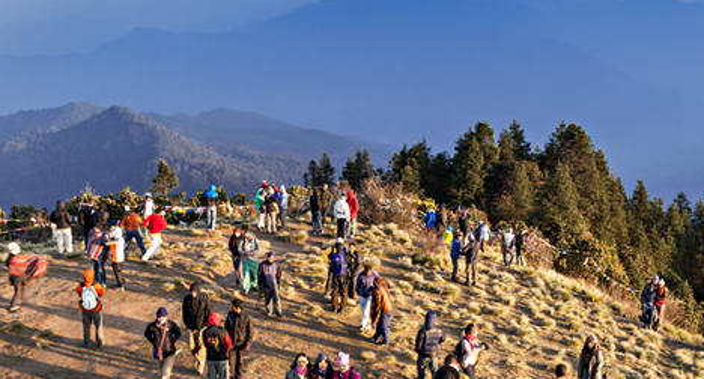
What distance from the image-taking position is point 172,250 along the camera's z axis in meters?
20.6

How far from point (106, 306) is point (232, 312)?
662 cm

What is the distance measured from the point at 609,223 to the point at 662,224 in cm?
2167

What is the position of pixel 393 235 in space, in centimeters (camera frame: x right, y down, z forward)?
(201, 216, 2531)

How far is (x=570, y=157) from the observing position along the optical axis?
160ft

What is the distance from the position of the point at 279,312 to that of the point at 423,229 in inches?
537

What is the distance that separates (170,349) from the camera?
1056 centimetres

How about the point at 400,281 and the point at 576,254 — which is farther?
the point at 576,254

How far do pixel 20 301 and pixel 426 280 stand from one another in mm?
12182

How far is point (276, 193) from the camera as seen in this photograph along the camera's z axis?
2332cm

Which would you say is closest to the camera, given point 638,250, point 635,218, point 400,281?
point 400,281

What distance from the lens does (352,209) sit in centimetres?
2132

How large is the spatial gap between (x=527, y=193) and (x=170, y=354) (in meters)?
34.2

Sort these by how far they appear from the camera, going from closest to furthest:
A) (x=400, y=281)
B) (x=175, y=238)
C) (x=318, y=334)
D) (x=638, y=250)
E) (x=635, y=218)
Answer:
(x=318, y=334)
(x=400, y=281)
(x=175, y=238)
(x=638, y=250)
(x=635, y=218)

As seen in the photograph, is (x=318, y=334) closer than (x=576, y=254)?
Yes

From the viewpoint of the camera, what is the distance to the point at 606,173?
54765 mm

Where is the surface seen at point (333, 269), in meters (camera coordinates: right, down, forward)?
(-0.46, 2.25, 15.20)

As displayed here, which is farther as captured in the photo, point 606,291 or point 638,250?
point 638,250

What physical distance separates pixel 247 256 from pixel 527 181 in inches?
1211

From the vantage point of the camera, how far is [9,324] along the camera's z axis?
569 inches

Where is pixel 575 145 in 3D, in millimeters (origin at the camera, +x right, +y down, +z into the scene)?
(21283, -4198, 49715)

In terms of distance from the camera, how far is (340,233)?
21.4 m

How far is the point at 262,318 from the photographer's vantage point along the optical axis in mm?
15198
